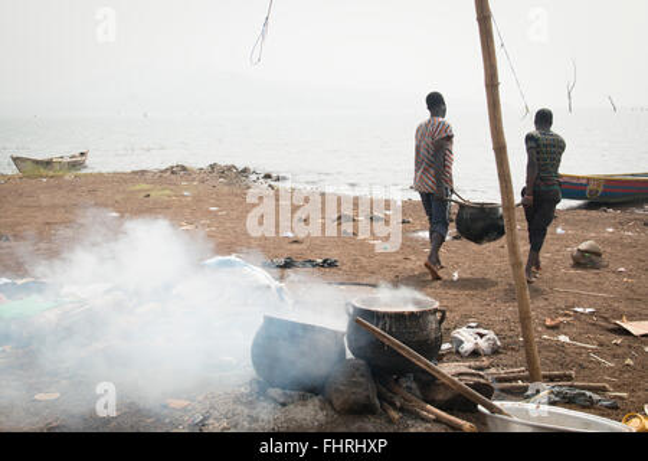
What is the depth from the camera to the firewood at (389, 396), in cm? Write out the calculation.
Opposite edges: (376, 384), (403, 407)
True size across the line of sight ≈ 21.7 cm
Size in pixels = √((403 − 376)² + (407 − 384)²) = 35 px
Focal length ≈ 500 px
Distance = focal length × true size / size in pixels = 500 × 21.7 / 35 = 310.0 cm
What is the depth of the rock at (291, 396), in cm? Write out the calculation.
Opposite edges: (265, 390), (313, 397)
True size across the line of sight ≈ 30.0 cm
Size in pixels = √((313 − 265)² + (397 − 390)²) = 49 px
Distance = focal length × true size / size in pixels = 500 × 30.0 / 49 = 306.1 cm
